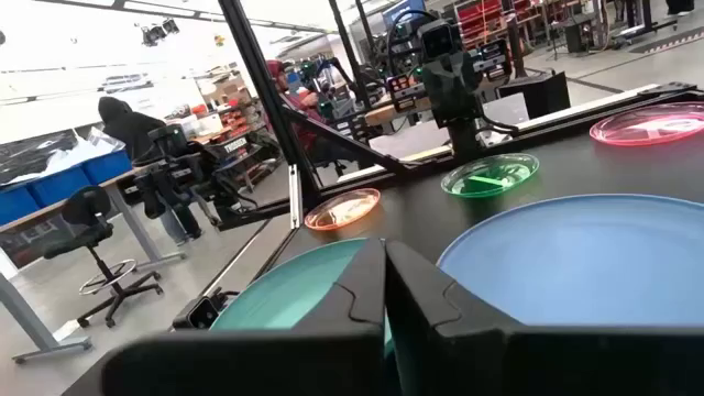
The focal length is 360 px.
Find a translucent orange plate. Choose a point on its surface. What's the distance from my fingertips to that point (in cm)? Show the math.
Where the fingertips would meet: pixel (384, 256), depth: about 10.9 cm
Translucent orange plate: pixel (343, 209), depth: about 69.5 cm
Ahead = object depth - fingertip depth = 69.5 - 10.9 = 58.6 cm
Right of the fingertips: about -2.3 cm
Down from the fingertips: about 0.9 cm
Distance = sqrt(ahead^2 + right^2 + down^2) = sqrt(58.6^2 + (-2.3)^2 + 0.9^2) = 58.7 cm
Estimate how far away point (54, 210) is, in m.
2.71
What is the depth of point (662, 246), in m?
0.32
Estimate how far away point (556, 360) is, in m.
0.04
